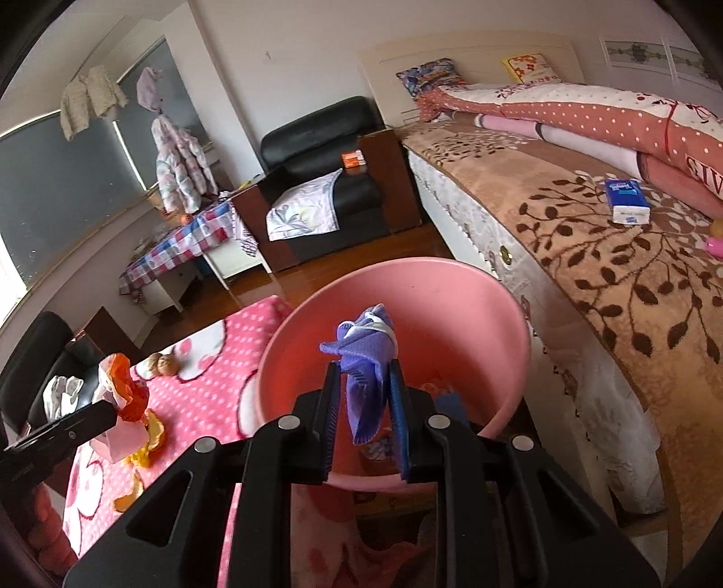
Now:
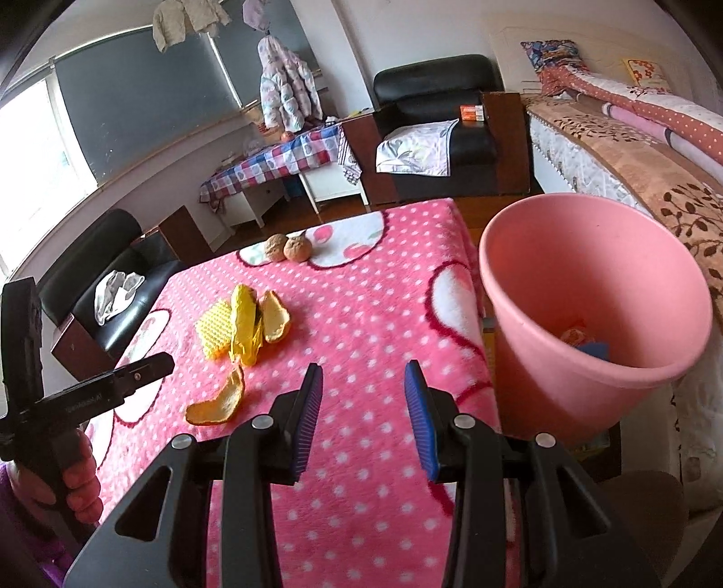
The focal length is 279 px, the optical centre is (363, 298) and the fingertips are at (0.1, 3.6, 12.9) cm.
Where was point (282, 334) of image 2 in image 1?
[159, 442]
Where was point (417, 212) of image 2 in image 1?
[248, 317]
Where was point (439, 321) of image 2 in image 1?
[240, 428]
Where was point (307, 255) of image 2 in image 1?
[175, 370]
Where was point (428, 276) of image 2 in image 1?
[241, 386]
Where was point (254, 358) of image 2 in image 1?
[147, 462]
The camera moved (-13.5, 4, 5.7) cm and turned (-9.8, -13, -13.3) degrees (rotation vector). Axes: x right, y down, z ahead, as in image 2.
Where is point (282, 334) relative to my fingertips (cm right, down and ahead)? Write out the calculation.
Match in image 1: (159, 442)
Lens distortion: too large to triangulate
Depth ≈ 24.0 cm
Right of the camera ≈ -7.2 cm
Down from the camera ≈ 3.2 cm
Offset = (right, down, depth) − fingertips = (-7.2, 3.2, 24.0) − (0.1, 3.6, 12.9) = (-7.3, -0.4, 11.1) cm
Would the fingertips close on that exact spot? no
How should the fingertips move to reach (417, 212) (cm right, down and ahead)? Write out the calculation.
Match in image 1: (248, 317)
Lens distortion: too large to triangulate
Depth ≈ 32.5 cm
Right of the camera ≈ 6.7 cm
Down from the camera ≈ -10.4 cm
Offset = (right, down, depth) − fingertips = (6.7, -10.4, 32.5) − (0.1, 3.6, 12.9) = (6.6, -14.0, 19.6) cm
Would the fingertips close on that exact spot? no
